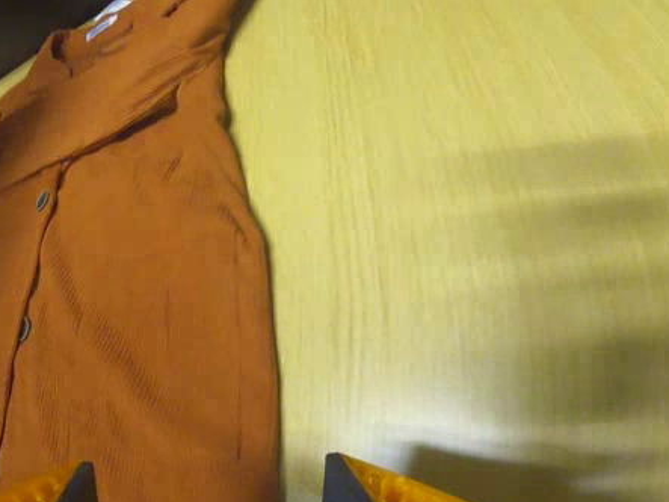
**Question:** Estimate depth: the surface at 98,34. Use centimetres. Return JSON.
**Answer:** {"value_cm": 47.9}

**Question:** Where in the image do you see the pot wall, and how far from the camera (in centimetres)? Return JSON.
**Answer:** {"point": null, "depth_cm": null}

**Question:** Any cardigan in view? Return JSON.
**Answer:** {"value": true}

